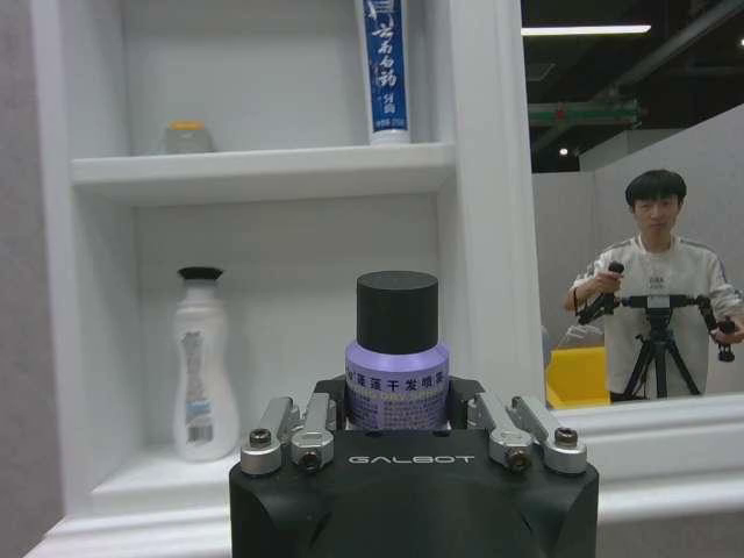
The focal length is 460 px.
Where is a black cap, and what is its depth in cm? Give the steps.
Pixel: (396, 301)
Edges: (357, 312), (437, 312)
Span in pixels = 437 - 357 = 80 px
True span ≈ 3.2 cm
Depth = focal length × true span / span in pixels = 460 × 3.2 / 80 = 18.4 cm
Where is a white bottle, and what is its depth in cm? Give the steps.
Pixel: (205, 417)
Edges: (206, 267), (206, 459)
Span in pixels = 459 - 267 = 192 px
True span ≈ 14.5 cm
Depth = focal length × true span / span in pixels = 460 × 14.5 / 192 = 34.7 cm
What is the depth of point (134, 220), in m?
0.40
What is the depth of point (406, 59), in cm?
36.8
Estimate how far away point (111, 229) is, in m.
0.35
